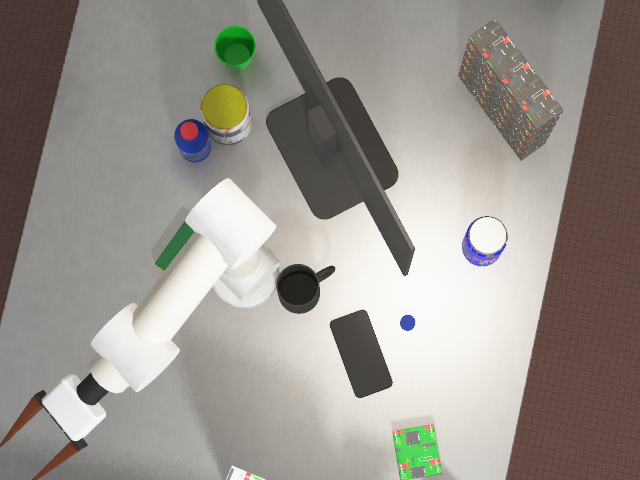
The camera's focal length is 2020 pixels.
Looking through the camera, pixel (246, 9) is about 3.63 metres away.
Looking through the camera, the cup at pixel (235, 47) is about 3.61 metres away.
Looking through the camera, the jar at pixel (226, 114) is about 3.45 metres away.
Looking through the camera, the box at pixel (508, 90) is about 3.30 metres away.
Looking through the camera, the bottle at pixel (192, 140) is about 3.47 metres away.
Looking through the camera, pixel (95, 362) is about 3.06 metres away.
